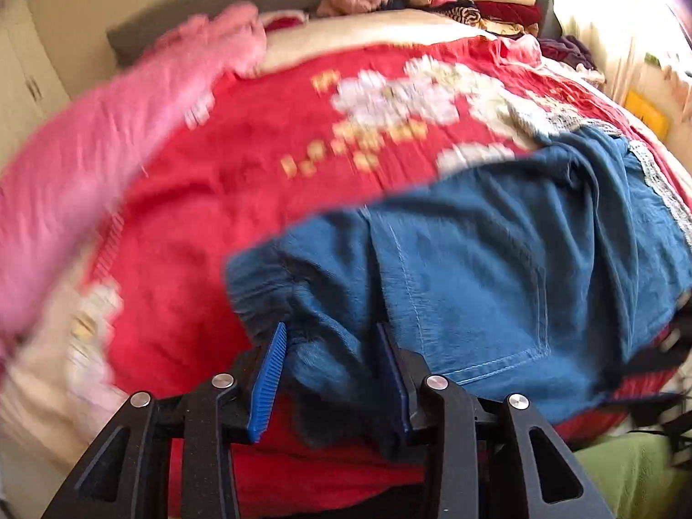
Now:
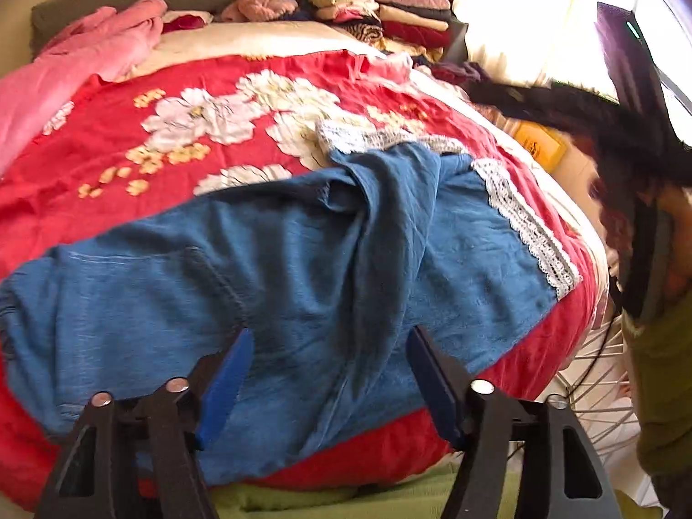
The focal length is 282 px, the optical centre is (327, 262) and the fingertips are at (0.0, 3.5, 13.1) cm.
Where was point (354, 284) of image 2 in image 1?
[602, 251]
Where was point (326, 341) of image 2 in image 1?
[590, 302]
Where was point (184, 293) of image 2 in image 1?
[487, 257]
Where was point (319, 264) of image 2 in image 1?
[575, 234]
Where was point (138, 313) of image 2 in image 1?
[455, 275]
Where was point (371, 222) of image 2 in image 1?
[598, 196]
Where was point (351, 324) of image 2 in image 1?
[610, 284]
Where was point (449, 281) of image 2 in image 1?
[644, 248]
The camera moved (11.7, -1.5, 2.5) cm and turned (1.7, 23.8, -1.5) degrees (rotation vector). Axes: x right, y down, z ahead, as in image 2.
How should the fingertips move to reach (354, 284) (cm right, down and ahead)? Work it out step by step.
Match in image 1: (602, 251)
Lens distortion: too large to triangulate
Depth by eye ≈ 18.3 cm
Right of the camera = (x - centre x) · depth / focal length = (354 - 327) · 18.3 / 282 = 1.8 cm
Down from the camera = (y - centre y) · depth / focal length = (284 - 262) · 18.3 / 282 = 1.4 cm
From the fingertips = (right, down, depth) - fingertips = (1.8, 1.4, 18.3) - (0.0, 3.5, 13.1) = (1.8, -2.1, 5.2) cm
Between the fingers? no
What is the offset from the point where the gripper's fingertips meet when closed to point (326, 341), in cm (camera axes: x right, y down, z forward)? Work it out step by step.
Match in image 1: (590, 302)
Lens distortion: too large to triangulate
Depth by eye ≈ 16.4 cm
Right of the camera ≈ 0.0 cm
Down from the camera ≈ 4.8 cm
From the fingertips = (right, down, depth) - fingertips = (0.0, 4.8, 16.4) - (0.0, 3.5, 13.1) = (0.0, 1.3, 3.3) cm
Between the fingers? no
